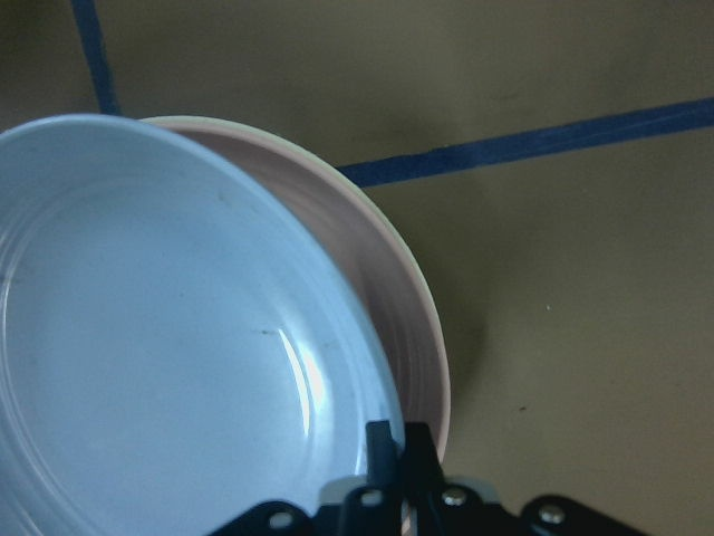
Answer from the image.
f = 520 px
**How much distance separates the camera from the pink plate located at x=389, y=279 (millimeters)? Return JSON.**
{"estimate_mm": 202}

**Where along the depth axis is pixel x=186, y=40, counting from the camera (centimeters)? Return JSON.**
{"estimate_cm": 20.6}

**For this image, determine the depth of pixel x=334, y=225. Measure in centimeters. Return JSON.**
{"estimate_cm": 19.8}

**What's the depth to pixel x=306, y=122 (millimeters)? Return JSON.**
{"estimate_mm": 205}

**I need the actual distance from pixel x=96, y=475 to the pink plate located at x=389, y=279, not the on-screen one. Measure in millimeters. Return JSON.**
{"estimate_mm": 148}

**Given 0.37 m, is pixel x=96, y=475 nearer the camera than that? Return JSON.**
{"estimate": true}

